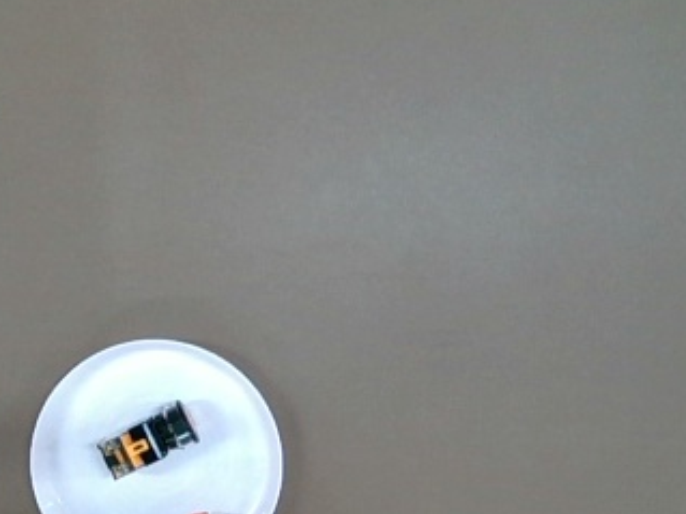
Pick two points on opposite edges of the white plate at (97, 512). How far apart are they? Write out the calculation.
Physical size ≈ 18.4 cm
Edge pixels: (31, 463), (282, 463)
Apparent size = 282 - 31 = 251 px
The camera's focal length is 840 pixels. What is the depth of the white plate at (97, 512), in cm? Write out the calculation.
Depth = focal length * physical size / apparent size = 840 * 18.4 / 251 = 61.6 cm
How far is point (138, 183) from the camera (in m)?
0.602
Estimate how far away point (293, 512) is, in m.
0.625
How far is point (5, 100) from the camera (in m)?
0.597
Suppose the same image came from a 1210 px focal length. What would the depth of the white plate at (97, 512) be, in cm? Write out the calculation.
Depth = focal length * physical size / apparent size = 1210 * 18.4 / 251 = 88.7 cm
